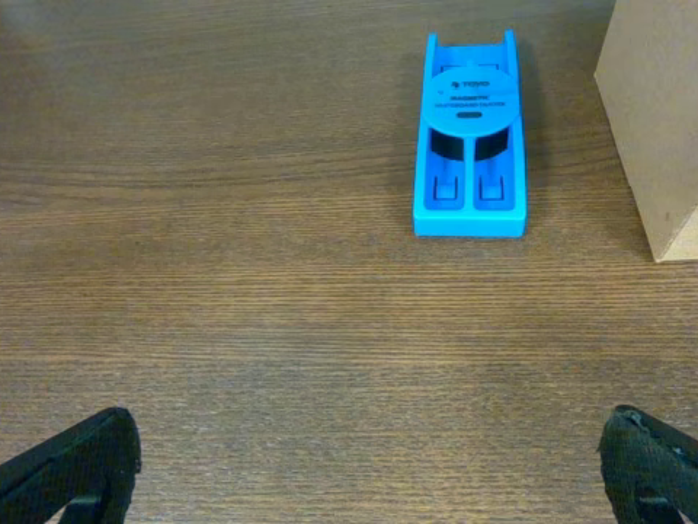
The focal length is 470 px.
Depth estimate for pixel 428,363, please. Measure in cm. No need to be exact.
Around 20 cm.

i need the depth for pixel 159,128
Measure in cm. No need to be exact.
32 cm from the camera.

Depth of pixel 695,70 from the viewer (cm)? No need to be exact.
About 16 cm.

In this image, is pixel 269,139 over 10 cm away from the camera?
yes

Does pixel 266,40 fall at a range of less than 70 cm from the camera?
yes

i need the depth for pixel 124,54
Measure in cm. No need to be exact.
38 cm.

